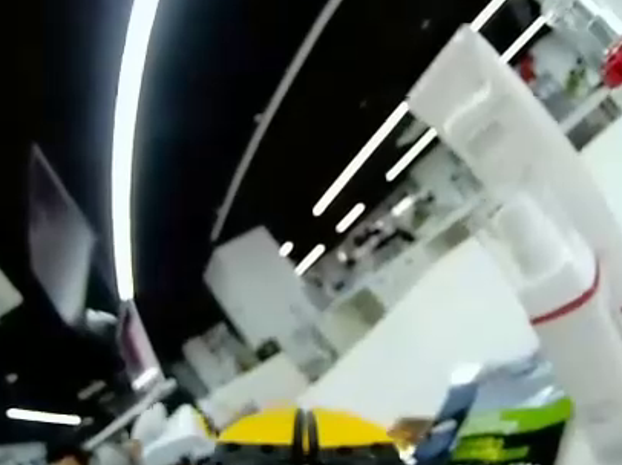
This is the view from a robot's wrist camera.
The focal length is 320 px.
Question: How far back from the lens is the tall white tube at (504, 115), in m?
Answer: 0.12 m or so.

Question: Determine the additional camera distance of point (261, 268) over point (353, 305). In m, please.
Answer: Estimated 1.53 m.

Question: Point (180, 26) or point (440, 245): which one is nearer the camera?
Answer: Point (180, 26) is nearer.

